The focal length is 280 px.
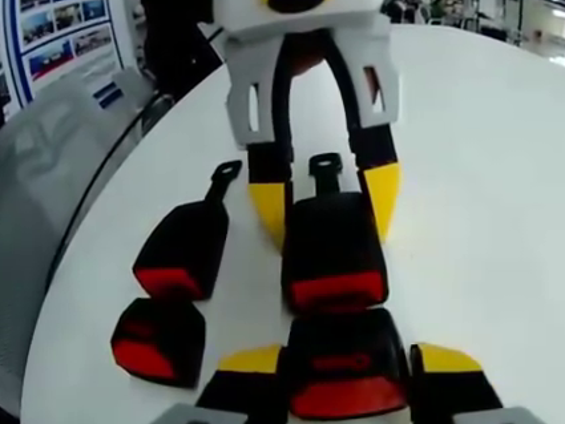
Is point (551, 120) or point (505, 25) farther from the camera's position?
point (505, 25)

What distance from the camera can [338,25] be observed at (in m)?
0.12

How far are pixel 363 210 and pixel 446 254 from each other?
0.06m

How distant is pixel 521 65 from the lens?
0.45 m

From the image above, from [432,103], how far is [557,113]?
0.730 feet

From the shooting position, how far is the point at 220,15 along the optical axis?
88 mm

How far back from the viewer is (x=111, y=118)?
60.16 inches

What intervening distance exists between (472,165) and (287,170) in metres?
0.17

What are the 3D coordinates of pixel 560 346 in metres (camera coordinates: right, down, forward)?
(0.140, 0.071, 0.078)

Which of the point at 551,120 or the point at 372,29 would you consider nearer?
the point at 372,29

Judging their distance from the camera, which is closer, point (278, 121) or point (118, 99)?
point (278, 121)

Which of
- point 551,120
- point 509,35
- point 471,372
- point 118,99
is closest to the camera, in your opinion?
point 471,372

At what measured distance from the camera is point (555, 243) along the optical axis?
0.400ft

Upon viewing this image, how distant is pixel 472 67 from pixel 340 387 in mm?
627

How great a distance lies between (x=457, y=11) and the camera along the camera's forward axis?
11.307ft

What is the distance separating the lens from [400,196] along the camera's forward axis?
19.3 centimetres

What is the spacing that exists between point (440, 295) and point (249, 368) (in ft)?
0.35

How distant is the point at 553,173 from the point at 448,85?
251mm

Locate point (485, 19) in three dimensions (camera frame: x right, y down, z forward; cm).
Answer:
(340.8, -367.7, 320.4)

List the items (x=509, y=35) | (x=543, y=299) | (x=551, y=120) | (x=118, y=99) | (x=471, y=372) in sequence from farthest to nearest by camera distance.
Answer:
1. (x=509, y=35)
2. (x=118, y=99)
3. (x=551, y=120)
4. (x=543, y=299)
5. (x=471, y=372)

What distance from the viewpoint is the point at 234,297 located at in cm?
16.2

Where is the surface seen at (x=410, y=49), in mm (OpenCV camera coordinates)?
(306, -431, 588)

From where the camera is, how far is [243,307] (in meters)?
0.15
